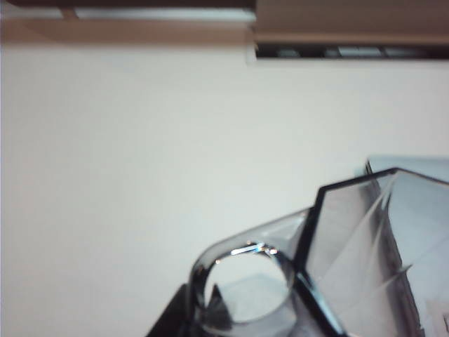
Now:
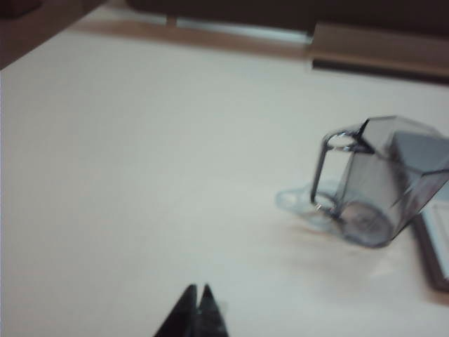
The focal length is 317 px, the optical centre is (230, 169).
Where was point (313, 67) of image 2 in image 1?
[257, 57]
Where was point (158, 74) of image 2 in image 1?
[33, 101]
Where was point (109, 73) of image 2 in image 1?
out of view
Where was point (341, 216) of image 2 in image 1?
out of view
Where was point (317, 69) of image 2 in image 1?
[262, 58]
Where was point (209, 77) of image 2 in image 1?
[107, 94]
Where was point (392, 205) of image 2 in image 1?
out of view
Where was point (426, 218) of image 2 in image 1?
out of view
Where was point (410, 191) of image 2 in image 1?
out of view
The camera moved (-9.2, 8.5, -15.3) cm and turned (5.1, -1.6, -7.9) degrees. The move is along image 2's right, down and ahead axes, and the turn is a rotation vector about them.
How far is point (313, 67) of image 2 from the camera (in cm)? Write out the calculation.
Match in image 1: (257, 57)
Lens distortion: small
With the camera's turn undone = (257, 57) rotated by (-5.1, 1.6, 7.9) degrees = (278, 93)
Parallax in x = 278 - 313 = -35 px
Pixels from centre = 278 - 230 = 48 px
Depth = (focal length * move right - pixels from centre * move ahead) / parallax = (317 * (-9.2) - 48 * (-15.3)) / (-35) = (-2916.4 - (-734.4)) / (-35) = -2182 / (-35) = 62.3 cm
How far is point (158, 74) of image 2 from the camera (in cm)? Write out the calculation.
Match in image 1: (33, 101)
Lens distortion: small
With the camera's turn undone = (33, 101) rotated by (-5.1, 1.6, 7.9) degrees = (57, 106)
Parallax in x = 57 - 158 = -101 px
Pixels from centre = 57 - 230 = -173 px
Depth = (focal length * move right - pixels from centre * move ahead) / parallax = (317 * (-9.2) - (-173) * (-15.3)) / (-101) = (-2916.4 - 2646.9) / (-101) = -5563.3 / (-101) = 55.1 cm
